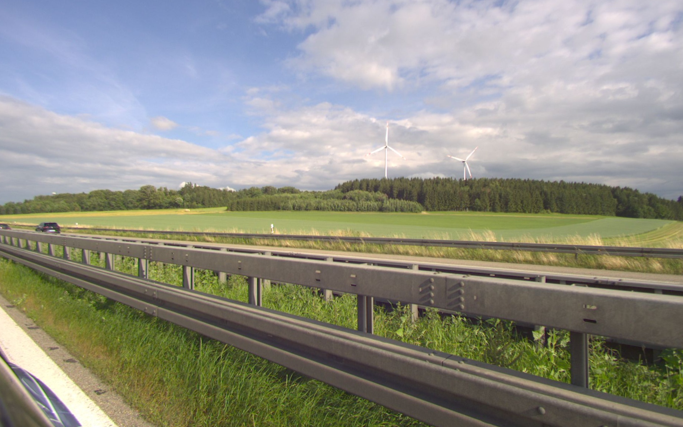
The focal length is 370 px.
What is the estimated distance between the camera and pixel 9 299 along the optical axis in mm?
6930

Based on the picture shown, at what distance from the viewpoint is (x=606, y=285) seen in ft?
29.9

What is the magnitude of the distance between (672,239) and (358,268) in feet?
34.6

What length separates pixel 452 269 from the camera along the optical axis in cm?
1214

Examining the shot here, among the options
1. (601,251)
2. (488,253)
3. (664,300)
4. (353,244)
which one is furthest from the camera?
(353,244)

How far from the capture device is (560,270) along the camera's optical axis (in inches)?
473

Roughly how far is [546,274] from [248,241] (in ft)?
64.1

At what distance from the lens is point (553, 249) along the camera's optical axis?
1388cm

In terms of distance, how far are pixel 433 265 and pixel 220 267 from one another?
7.84 m

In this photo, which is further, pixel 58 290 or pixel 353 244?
pixel 353 244

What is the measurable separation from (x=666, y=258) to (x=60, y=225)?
168ft

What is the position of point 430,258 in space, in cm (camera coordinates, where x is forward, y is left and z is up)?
(1645, -394, -194)

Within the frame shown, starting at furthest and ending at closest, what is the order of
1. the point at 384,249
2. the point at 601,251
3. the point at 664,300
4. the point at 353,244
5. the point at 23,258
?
the point at 353,244 → the point at 384,249 → the point at 601,251 → the point at 23,258 → the point at 664,300

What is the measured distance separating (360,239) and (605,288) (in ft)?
38.9

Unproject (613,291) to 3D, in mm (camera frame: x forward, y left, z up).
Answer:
(8514, -6220, -1731)

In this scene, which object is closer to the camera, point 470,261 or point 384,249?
point 470,261

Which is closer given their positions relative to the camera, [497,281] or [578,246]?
[497,281]

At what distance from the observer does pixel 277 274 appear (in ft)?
38.9

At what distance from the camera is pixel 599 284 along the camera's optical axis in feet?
30.3

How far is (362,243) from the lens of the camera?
19.5 m

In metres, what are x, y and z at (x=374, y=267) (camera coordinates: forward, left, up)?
(13.05, -1.16, -1.83)

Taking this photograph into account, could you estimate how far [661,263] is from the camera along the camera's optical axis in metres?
11.8

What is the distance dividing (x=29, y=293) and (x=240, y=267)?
7.01 m
